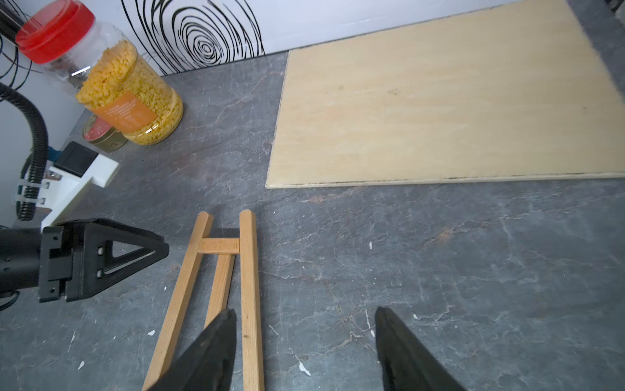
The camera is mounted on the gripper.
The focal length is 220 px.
claw alignment to the plywood board at pixel (482, 95) ... right: 24.5 cm, then up: 6.7 cm
remaining stroke from the gripper tips to the plywood board at pixel (482, 95) ... 27.1 cm
